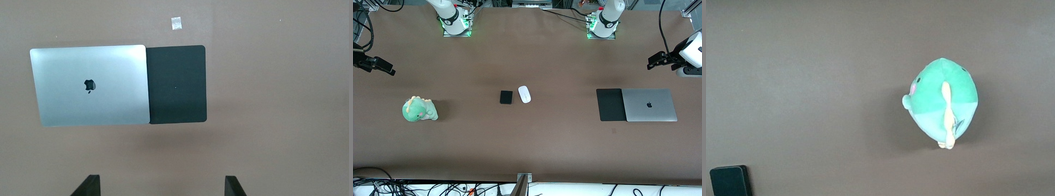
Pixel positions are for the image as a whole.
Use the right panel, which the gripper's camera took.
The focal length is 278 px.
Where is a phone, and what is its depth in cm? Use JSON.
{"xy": [730, 184], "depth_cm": 58.6}
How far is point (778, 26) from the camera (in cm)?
55.3
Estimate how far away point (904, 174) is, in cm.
59.0
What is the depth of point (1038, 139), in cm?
57.4
